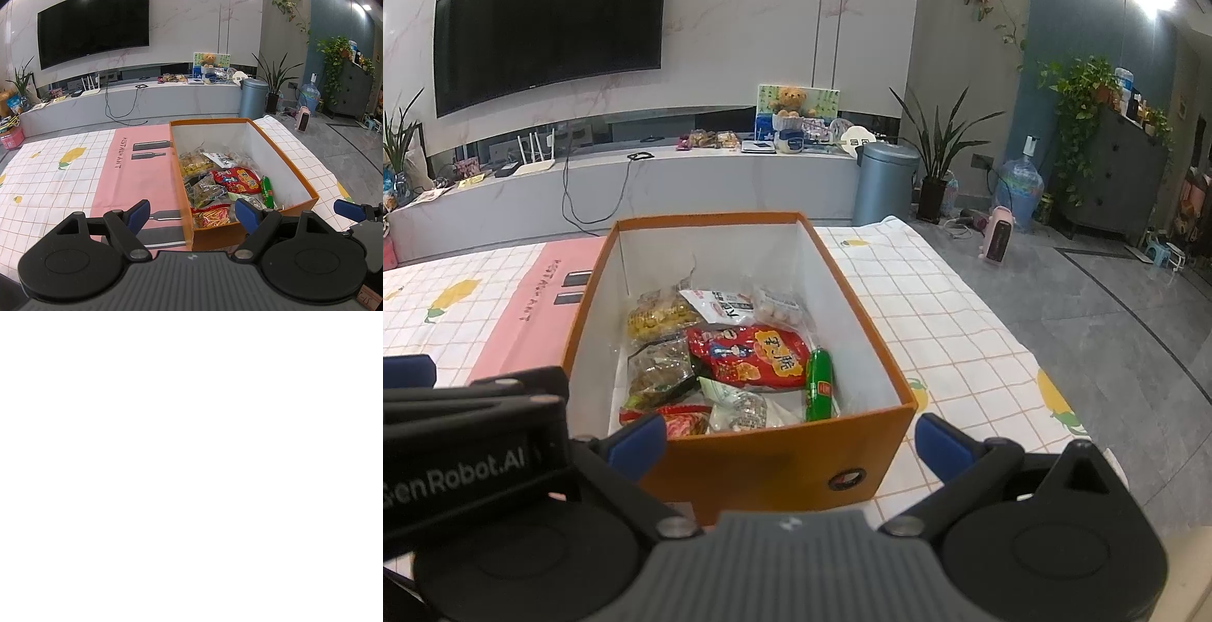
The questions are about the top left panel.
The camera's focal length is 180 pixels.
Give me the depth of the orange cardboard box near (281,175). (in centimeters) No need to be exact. The camera is 33cm from the orange cardboard box near (281,175).
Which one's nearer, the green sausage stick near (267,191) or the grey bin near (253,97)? the green sausage stick
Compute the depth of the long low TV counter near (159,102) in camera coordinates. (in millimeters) Maybe 1573mm.
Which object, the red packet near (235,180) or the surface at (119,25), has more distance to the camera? The surface at (119,25) is more distant.
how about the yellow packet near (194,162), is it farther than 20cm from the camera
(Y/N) Y
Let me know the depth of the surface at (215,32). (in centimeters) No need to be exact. The surface at (215,32) sits about 146cm away.
